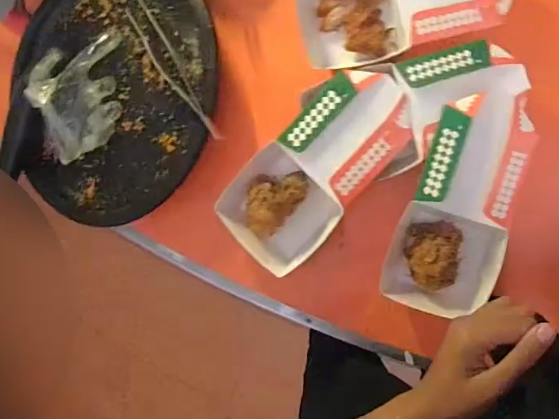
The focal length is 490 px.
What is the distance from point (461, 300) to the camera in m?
0.514

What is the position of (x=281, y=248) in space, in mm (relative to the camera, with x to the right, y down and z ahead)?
(1, 45, 581)

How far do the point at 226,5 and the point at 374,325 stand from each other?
1.540ft

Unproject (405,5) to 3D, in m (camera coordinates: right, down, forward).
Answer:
(0.131, -0.222, 0.483)

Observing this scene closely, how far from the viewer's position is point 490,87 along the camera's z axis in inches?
18.02

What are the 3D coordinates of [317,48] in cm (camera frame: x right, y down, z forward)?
(4.0, -18.6, 54.6)

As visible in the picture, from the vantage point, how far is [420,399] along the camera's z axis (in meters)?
0.340

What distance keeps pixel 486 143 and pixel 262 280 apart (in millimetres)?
363

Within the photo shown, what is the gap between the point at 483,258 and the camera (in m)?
0.513

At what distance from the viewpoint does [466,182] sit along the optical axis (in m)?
0.475

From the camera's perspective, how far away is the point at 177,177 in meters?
0.578

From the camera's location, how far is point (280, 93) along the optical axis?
599 mm

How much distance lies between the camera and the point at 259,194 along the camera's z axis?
56.1 cm

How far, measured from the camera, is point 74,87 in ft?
1.832
